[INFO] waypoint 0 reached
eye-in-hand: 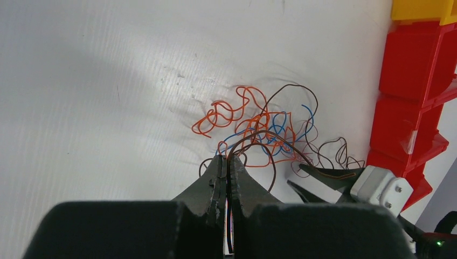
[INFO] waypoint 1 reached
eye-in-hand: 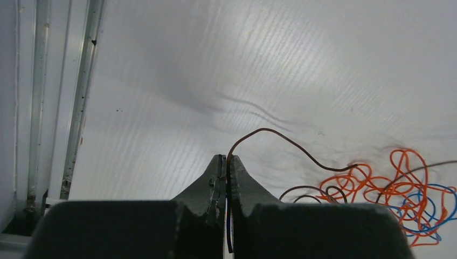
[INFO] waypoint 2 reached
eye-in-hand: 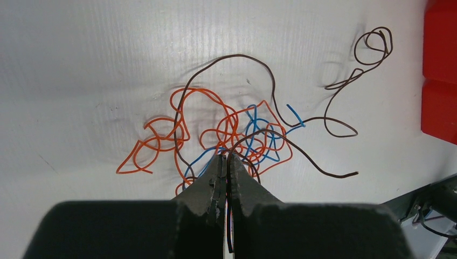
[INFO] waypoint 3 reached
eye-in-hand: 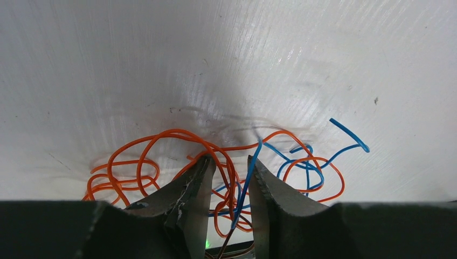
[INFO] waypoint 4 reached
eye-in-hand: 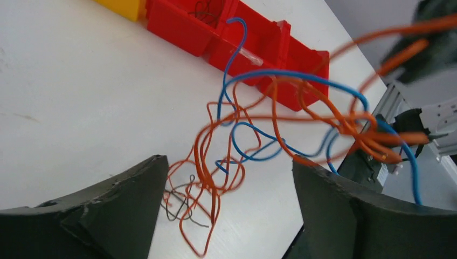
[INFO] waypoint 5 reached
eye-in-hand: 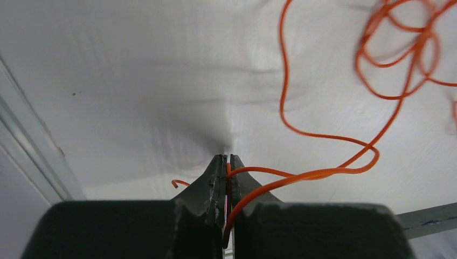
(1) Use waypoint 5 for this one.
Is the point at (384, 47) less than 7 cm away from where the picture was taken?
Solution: No.
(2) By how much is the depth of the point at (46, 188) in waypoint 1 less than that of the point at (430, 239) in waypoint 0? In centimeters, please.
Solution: 5.4 cm.
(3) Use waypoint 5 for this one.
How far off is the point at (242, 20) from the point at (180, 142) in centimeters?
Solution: 7.4 cm.
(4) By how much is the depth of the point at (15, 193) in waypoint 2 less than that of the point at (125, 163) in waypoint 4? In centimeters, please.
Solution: 13.4 cm.
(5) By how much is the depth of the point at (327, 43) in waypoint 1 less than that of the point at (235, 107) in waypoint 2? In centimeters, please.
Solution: 8.4 cm.
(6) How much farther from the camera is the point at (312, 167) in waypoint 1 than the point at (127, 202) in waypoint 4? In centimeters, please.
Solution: 11.4 cm.
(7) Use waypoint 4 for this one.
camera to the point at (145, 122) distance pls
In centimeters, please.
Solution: 34.4 cm.
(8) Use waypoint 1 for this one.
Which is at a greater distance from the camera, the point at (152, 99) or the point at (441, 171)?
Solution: The point at (441, 171).
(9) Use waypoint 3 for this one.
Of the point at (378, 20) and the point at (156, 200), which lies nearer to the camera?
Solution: The point at (156, 200).
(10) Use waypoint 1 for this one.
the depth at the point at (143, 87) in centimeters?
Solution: 14.8 cm.
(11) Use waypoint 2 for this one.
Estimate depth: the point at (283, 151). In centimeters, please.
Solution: 28.4 cm.
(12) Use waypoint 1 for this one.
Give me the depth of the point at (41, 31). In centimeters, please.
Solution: 12.5 cm.
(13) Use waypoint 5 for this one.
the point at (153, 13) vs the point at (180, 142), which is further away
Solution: The point at (180, 142).
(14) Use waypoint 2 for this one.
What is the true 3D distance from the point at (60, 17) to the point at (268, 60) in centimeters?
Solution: 16.4 cm.
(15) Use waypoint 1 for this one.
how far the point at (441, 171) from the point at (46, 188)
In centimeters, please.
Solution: 36.7 cm.
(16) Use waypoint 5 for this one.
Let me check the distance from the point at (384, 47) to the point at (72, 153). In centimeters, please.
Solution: 17.5 cm.
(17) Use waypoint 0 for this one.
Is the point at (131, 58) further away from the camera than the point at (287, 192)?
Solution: No.
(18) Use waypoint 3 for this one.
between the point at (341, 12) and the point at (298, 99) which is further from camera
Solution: The point at (298, 99).
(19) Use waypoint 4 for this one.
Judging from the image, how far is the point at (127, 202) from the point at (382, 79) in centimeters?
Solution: 92.1 cm.
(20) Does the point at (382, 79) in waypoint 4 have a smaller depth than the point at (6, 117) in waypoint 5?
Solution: No.
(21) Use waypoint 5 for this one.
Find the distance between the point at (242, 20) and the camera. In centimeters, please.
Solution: 9.7 cm.
